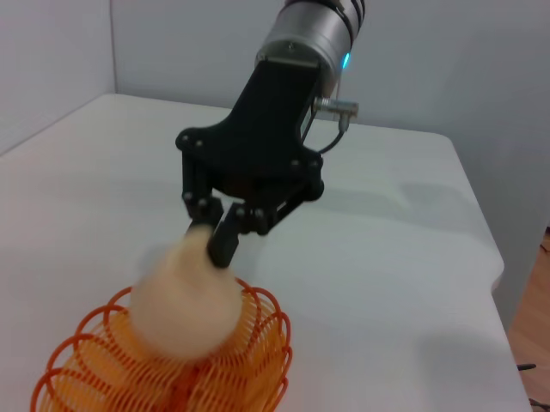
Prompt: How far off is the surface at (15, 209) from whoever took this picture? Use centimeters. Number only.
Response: 56.7

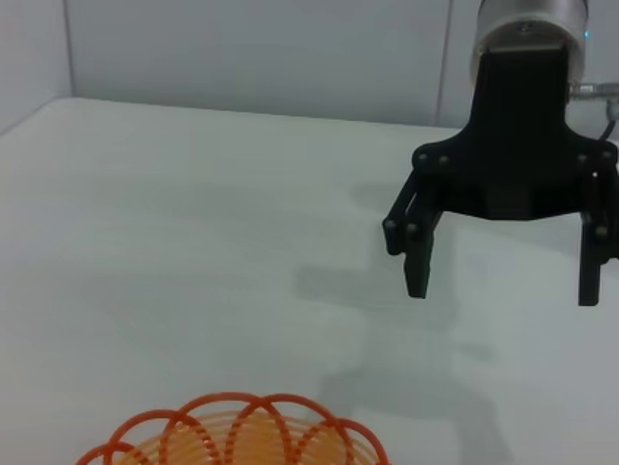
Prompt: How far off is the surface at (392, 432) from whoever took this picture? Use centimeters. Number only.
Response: 47.5

